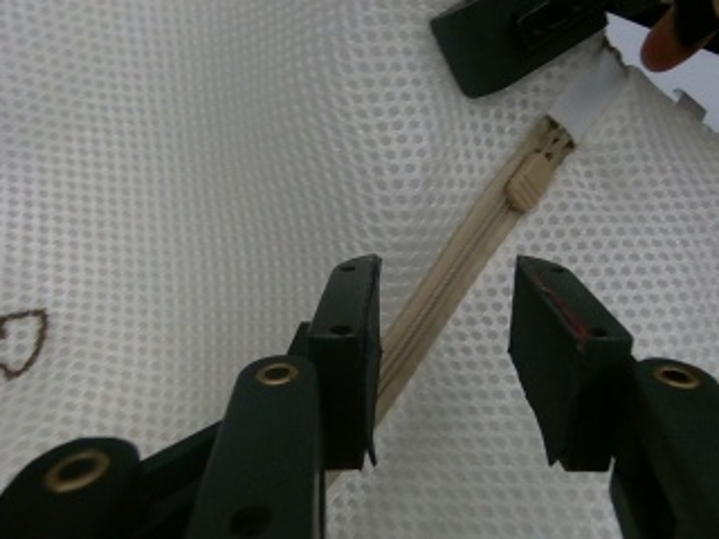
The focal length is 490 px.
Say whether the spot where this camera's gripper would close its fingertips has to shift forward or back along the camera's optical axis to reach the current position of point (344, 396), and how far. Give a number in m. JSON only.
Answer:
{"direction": "back", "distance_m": 0.035}

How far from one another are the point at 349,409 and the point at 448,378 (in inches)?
2.82

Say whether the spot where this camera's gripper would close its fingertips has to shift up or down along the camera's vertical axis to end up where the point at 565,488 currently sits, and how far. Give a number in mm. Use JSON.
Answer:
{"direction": "down", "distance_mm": 48}

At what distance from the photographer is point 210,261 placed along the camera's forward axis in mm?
172

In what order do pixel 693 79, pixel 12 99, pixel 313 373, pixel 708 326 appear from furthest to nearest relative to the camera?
1. pixel 693 79
2. pixel 12 99
3. pixel 708 326
4. pixel 313 373

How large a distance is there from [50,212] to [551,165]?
6.53 inches

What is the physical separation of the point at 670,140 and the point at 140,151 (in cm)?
18.3

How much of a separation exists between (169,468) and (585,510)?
0.09 m

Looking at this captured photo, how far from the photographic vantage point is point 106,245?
170 millimetres

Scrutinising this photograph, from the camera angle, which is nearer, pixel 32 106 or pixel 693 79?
pixel 32 106

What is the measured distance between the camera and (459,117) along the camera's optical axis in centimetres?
15.1

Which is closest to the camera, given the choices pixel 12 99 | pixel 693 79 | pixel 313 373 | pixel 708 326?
pixel 313 373

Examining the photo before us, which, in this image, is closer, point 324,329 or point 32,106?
point 324,329

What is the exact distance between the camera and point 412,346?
0.476ft

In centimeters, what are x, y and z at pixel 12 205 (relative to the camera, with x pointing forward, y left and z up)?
(17.0, 11.4, 2.1)

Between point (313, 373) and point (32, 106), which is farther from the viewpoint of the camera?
point (32, 106)

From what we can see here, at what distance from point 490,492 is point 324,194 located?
0.10 meters

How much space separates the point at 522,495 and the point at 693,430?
0.08 metres

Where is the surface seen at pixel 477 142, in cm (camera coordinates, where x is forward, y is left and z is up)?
(15.1, -3.7, 4.0)

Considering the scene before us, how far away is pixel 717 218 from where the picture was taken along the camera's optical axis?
144 mm

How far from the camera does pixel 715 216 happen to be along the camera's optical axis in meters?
0.14

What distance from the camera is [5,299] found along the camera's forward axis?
0.16 meters

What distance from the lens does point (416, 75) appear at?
0.15 m

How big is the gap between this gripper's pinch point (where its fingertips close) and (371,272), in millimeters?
23

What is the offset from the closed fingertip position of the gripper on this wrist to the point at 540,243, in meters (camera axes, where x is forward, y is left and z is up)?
(0.034, -0.037, 0.015)

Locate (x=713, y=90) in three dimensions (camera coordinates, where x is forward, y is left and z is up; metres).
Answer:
(0.253, -0.196, 0.099)

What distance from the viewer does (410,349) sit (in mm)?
145
